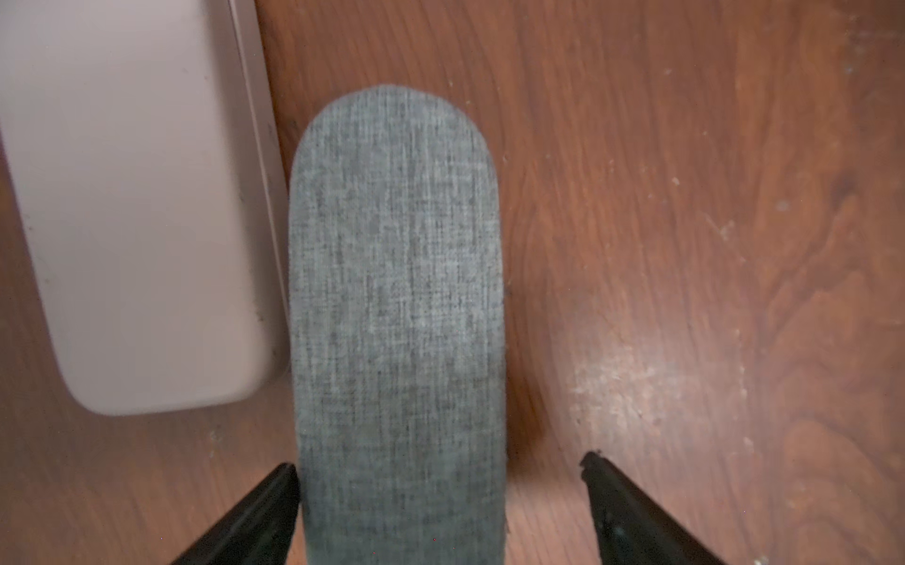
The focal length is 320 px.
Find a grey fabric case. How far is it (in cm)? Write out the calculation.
Pixel: (396, 293)
Opposite edges: (289, 328), (504, 324)
Apparent span = √((504 - 289)² + (328 - 324)²) = 215 px
Actual span ≈ 5.8 cm
Distance = focal length × actual span / apparent span = 320 × 5.8 / 215 = 8.6 cm
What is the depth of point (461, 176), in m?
0.089
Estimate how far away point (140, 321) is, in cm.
9.3
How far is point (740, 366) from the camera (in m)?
0.108
